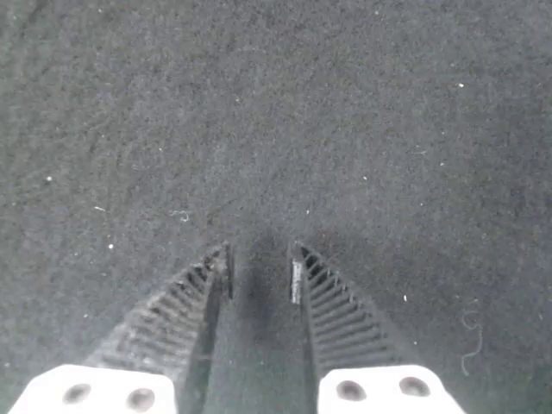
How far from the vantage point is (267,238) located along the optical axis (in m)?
0.137

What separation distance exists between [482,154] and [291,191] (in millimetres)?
71

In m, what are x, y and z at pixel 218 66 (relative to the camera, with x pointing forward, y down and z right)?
(0.140, -0.049, -0.019)

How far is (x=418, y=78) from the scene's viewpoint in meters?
0.143

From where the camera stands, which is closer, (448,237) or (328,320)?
(328,320)

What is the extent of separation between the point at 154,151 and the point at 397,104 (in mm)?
88

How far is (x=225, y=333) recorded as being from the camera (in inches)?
5.29

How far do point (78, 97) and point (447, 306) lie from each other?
0.487ft

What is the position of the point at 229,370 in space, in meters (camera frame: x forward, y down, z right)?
(0.134, 0.057, -0.014)

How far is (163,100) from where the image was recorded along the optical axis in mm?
138

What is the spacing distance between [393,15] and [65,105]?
4.81 inches

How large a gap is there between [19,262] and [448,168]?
0.501 ft

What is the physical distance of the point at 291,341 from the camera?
13.6 cm

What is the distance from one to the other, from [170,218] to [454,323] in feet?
0.347

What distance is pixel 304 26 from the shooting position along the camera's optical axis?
143 mm

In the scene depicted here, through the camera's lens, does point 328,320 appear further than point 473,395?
No

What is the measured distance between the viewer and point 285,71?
0.141 metres

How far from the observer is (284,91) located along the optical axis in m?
0.141

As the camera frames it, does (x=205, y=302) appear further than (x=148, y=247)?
No

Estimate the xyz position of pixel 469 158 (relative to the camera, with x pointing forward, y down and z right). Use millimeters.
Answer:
(142, -16, 72)

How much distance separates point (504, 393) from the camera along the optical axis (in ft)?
0.449
